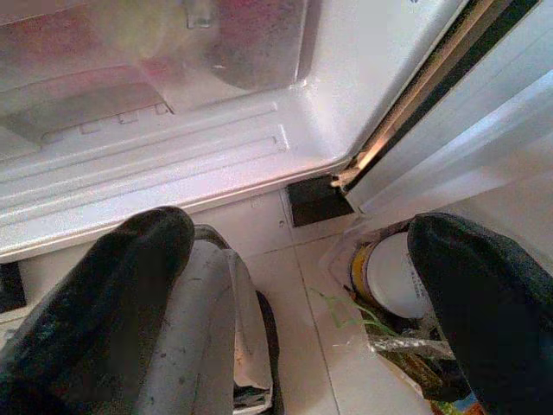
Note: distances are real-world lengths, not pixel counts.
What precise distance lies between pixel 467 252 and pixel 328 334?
1.721 feet

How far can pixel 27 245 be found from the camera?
0.449m

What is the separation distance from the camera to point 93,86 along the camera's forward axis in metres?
0.363

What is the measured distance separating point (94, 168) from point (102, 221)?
68mm

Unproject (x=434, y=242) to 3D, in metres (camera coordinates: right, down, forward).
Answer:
(0.041, 0.010, 0.088)

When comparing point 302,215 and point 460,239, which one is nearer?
point 460,239

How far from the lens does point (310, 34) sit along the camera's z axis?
0.351 metres

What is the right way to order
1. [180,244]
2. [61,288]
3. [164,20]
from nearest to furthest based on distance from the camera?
[61,288]
[180,244]
[164,20]

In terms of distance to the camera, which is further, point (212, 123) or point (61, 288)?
point (212, 123)

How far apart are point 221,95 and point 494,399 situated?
41.4 cm

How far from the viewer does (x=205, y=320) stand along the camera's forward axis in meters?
0.099

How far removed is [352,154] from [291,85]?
11.4cm

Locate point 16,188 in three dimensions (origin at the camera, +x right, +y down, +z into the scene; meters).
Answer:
(-0.327, -0.016, 0.445)

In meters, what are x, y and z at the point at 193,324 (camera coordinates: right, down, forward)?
(-0.021, 0.033, 0.094)

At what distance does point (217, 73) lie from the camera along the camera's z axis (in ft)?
1.276

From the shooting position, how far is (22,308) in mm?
529

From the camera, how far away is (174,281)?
0.289ft

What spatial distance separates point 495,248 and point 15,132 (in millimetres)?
495

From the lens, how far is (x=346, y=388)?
54.1 centimetres

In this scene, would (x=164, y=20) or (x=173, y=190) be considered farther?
(x=173, y=190)

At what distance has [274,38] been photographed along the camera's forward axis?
1.139ft

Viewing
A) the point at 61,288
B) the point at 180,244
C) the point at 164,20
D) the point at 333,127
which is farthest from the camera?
the point at 333,127

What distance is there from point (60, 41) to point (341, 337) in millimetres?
523
